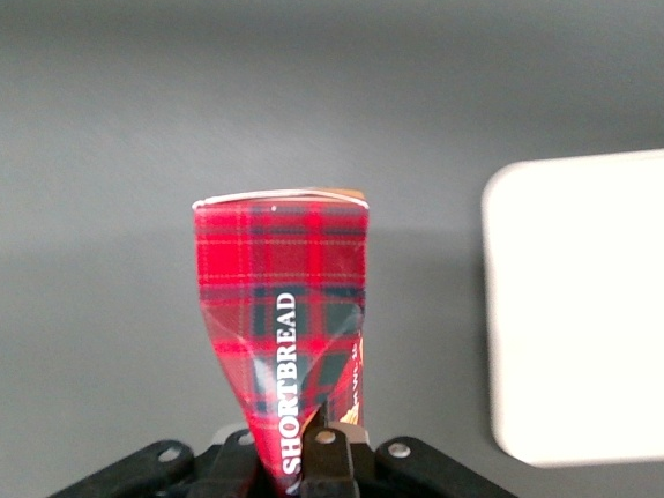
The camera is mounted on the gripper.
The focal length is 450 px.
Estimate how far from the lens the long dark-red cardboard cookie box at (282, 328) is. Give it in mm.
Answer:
Approximately 112 millimeters.
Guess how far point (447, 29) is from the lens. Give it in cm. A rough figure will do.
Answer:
I'd say 38 centimeters.
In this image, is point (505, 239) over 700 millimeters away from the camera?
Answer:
no
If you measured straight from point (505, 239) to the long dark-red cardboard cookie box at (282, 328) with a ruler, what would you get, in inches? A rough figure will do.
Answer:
Around 13 inches, point to point.
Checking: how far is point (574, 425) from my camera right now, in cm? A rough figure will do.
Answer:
Looks like 40 centimeters.
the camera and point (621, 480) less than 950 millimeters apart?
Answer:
yes
